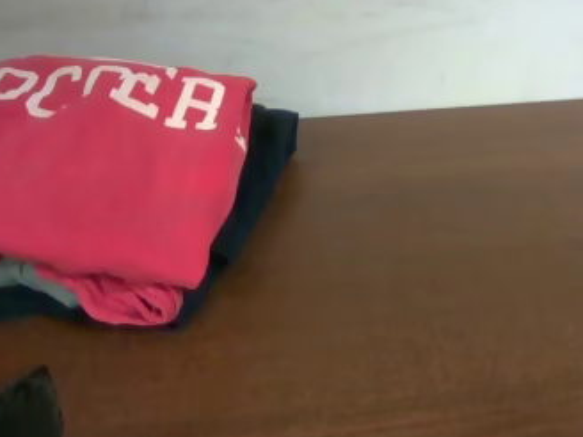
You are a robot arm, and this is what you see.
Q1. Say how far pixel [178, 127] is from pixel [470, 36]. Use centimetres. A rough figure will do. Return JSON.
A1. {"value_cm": 33}

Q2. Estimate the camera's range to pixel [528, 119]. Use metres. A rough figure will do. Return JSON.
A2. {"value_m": 0.57}

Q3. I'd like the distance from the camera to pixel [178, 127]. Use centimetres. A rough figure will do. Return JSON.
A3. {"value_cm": 41}

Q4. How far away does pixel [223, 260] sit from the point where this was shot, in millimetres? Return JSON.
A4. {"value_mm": 393}

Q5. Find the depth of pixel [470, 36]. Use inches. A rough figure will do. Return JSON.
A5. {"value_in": 23}

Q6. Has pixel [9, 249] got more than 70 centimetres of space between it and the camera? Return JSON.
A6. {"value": false}

